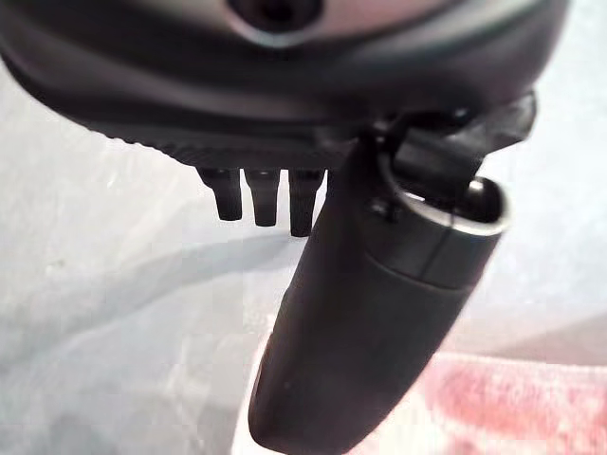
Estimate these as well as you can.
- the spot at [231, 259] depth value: 9 in.
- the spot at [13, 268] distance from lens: 14 in.
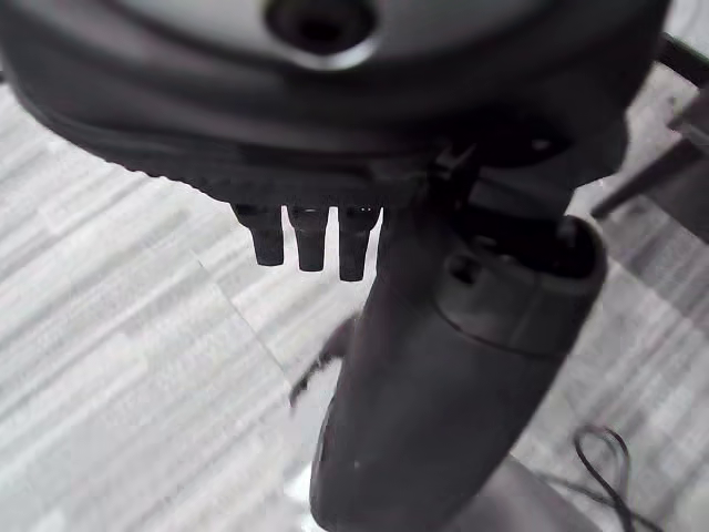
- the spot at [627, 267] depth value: 22 in.
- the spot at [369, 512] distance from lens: 6 in.
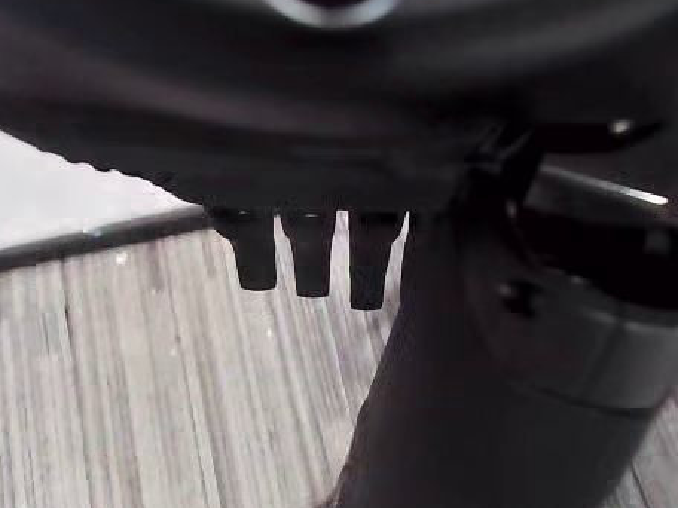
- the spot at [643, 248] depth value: 2 in.
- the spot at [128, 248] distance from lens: 26 in.
